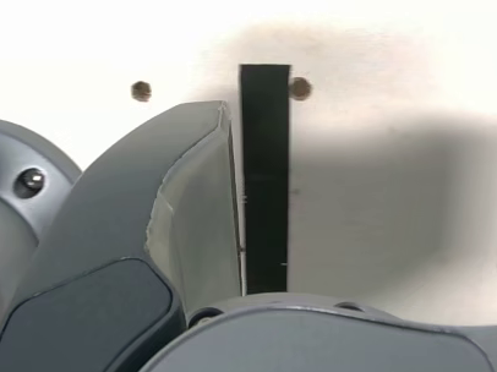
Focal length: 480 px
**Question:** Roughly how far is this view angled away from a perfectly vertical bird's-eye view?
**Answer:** Around 27°.

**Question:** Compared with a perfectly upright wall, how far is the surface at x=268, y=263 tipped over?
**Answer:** Around 90°.

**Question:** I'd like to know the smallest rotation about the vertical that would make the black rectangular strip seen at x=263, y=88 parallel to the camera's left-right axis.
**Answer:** Around 89°.

